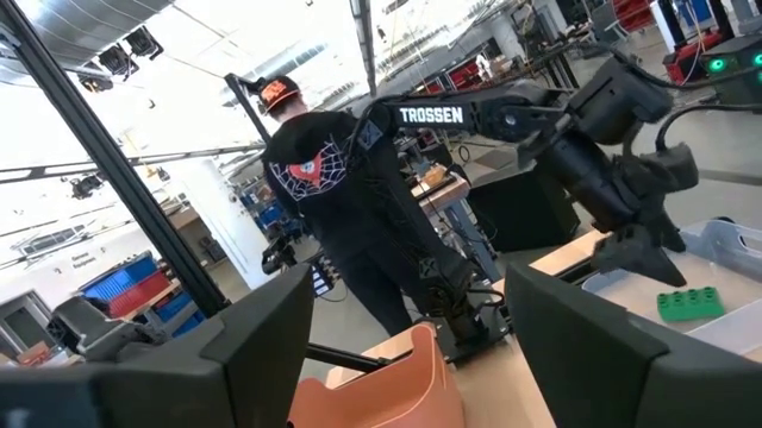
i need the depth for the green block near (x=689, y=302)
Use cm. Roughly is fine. Maybe 47 cm.
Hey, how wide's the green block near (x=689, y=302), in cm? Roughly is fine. Approximately 4 cm.
